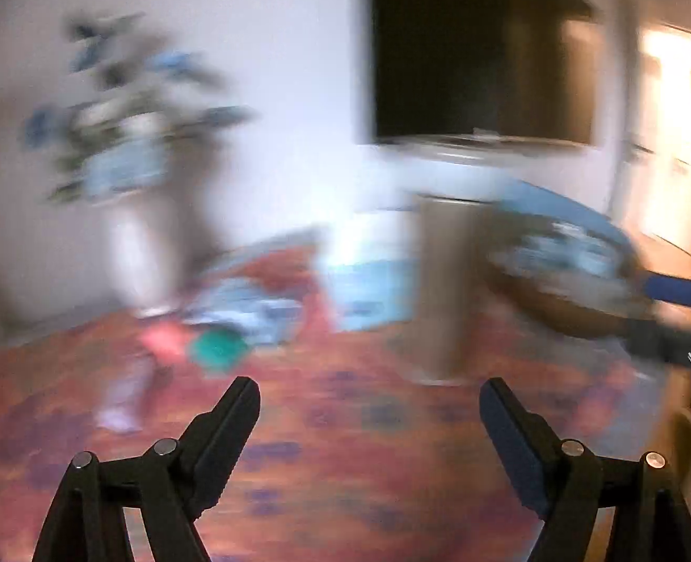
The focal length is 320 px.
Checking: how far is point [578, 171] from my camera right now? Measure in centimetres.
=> 113.4 centimetres
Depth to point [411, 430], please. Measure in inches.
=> 9.2 inches
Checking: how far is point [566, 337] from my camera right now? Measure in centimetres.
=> 30.1 centimetres
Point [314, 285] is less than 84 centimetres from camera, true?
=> yes
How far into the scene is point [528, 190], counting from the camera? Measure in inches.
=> 21.4 inches
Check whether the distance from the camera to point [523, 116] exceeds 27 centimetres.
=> yes
